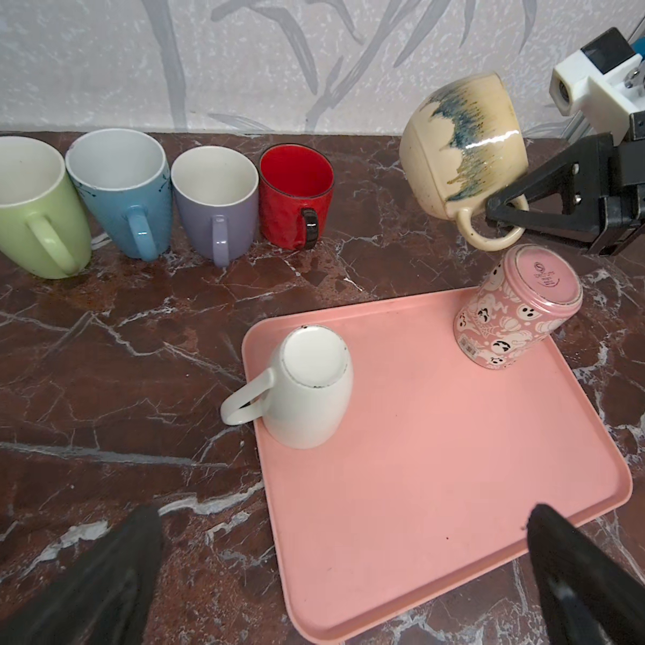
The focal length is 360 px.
fingertip distance (the cream mug at pixel (x=463, y=142)) - 26 centimetres
